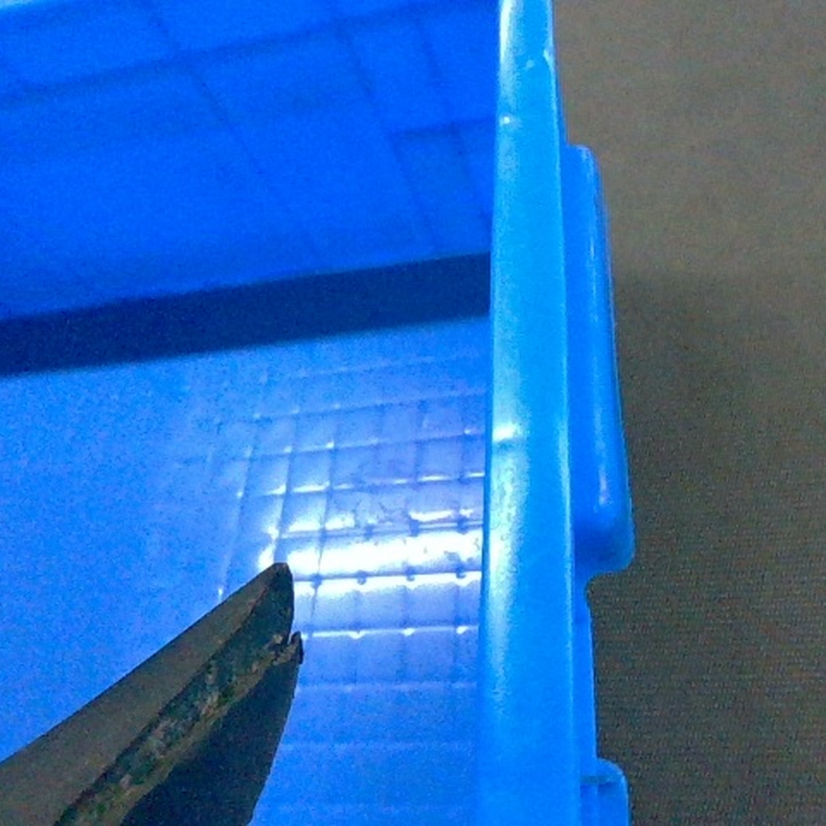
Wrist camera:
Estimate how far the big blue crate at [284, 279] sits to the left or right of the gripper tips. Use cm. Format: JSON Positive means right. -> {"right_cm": -13.7}
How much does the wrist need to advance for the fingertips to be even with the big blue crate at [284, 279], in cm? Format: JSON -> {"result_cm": 27.8}
